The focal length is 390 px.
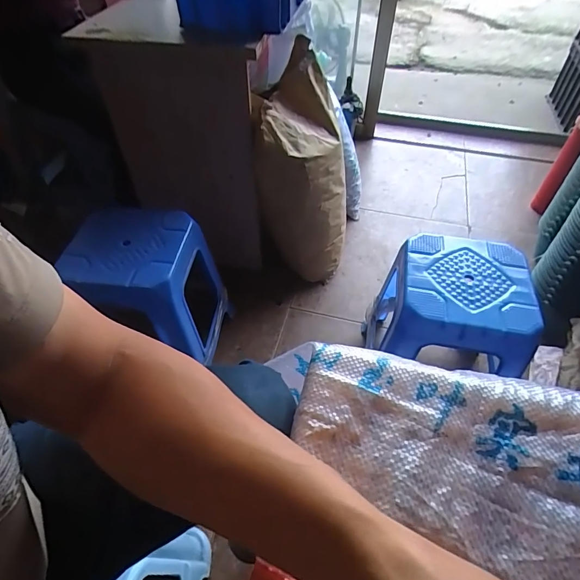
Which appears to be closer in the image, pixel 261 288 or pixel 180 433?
pixel 180 433

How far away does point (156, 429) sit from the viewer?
9.45 inches

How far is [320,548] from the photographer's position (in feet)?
0.650

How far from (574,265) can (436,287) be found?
0.512 meters

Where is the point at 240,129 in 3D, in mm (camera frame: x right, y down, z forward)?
(-129, -420, 1015)

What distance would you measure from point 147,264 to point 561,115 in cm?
250.1

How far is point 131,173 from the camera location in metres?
1.239

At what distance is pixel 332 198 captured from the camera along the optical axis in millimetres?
1215

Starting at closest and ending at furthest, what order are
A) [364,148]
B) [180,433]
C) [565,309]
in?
[180,433] < [565,309] < [364,148]

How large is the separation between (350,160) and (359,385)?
1.294 metres

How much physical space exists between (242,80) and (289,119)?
7.15 inches

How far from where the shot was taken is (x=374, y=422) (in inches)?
12.47

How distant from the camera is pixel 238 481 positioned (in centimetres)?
22.3

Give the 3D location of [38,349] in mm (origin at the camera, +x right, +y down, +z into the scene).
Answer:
(-146, 35, 226)

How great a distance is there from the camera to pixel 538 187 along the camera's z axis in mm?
1768

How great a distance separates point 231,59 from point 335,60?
5.014ft

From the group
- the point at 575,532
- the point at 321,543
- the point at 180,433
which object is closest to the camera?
the point at 321,543

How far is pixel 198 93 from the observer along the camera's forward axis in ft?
3.198

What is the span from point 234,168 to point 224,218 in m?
0.211

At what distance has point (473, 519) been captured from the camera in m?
0.271

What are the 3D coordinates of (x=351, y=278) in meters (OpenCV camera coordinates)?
(0.224, -0.041, 1.419)

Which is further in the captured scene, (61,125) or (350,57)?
(350,57)
